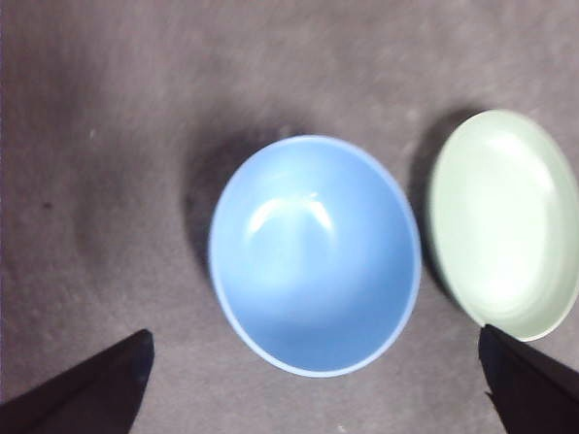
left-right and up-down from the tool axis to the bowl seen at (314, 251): Left 0.4 cm; down 4.7 cm.
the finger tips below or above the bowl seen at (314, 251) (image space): Below.
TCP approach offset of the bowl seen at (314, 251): 17.3 cm.
